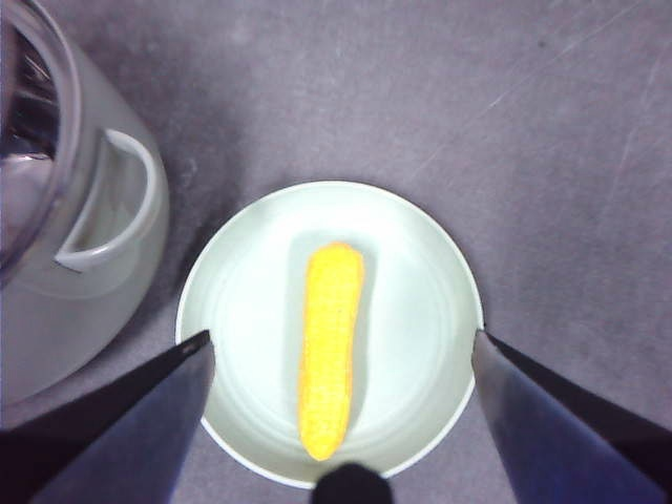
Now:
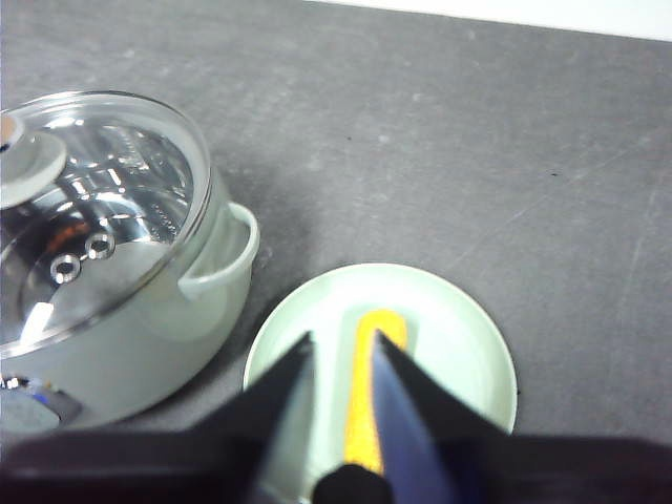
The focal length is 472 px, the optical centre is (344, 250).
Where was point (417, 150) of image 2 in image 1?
[373, 11]
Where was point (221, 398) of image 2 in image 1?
[154, 350]
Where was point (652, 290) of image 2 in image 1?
[639, 196]
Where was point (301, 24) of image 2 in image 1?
out of view
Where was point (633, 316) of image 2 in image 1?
[615, 229]
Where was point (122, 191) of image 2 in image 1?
out of view
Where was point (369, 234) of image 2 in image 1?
[315, 135]
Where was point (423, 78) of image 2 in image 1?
out of view
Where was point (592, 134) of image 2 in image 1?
out of view
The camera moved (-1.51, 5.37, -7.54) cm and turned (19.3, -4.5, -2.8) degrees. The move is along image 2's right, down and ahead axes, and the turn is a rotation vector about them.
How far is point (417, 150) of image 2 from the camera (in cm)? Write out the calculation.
In image 1: (373, 11)
Lens distortion: small
Corrected for the turn = (373, 11) rotated by (-19.3, 4.5, 2.8) degrees = (413, 189)
Parallax in y = 189 - 150 = 39 px
Pixels from centre = 189 - 250 = -61 px
Depth = (focal length · move down - pixels from centre · move ahead) / parallax = (472 · 5.37 - (-61) · (-7.54)) / 39 = (2534.64 - 459.94) / 39 = 2074.7 / 39 = 53.2 cm
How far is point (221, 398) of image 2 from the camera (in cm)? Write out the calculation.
In image 1: (154, 350)
Lens distortion: small
Corrected for the turn = (154, 350) rotated by (-19.3, 4.5, 2.8) degrees = (164, 520)
Parallax in y = 520 - 398 = 122 px
Pixels from centre = 520 - 250 = 270 px
Depth = (focal length · move down - pixels from centre · move ahead) / parallax = (472 · 5.37 - 270 · (-7.54)) / 122 = (2534.64 - (-2035.8)) / 122 = 4570.44 / 122 = 37.5 cm
